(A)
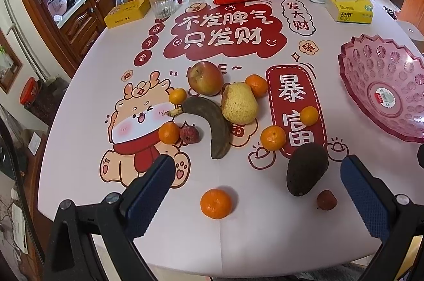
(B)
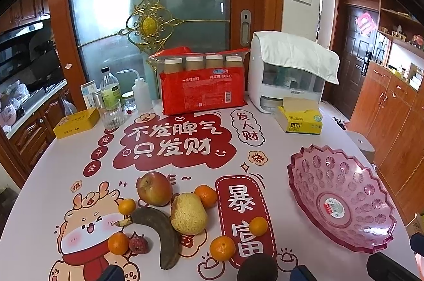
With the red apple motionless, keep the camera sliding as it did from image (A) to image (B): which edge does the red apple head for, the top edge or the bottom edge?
the bottom edge
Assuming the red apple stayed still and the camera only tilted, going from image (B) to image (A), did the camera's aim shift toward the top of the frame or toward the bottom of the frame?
toward the bottom of the frame
